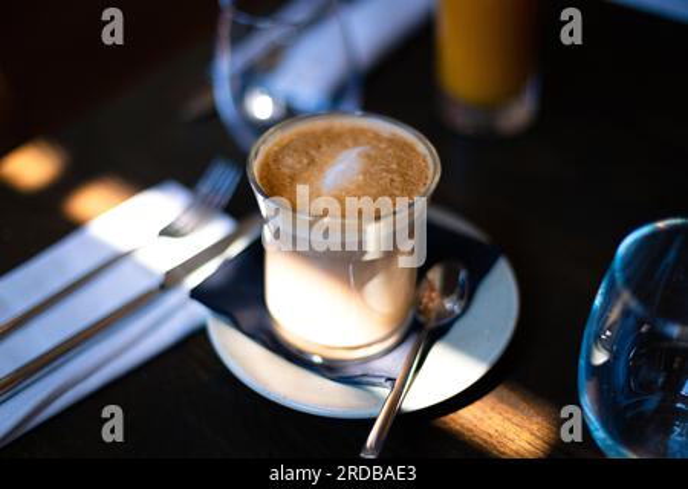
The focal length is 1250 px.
Judging by the image, how wide do you think the metal spoon handle at 395,399 is? Tell me briefly.
=> The real width of the metal spoon handle at 395,399 is roughly 0.6 cm.
Actual length of the coffee foam at 343,161, please. Tell me briefly.
=> The real-world length of the coffee foam at 343,161 comes to approximately 7.9 cm.
What is the longest dimension of the glass rim at 346,115? Tell me briefly.
=> Along its longest axis, the glass rim at 346,115 measures 8.5 cm.
Does a 7 cm opening suffice to grasp the white saucer at 431,376 across its width?
=> no
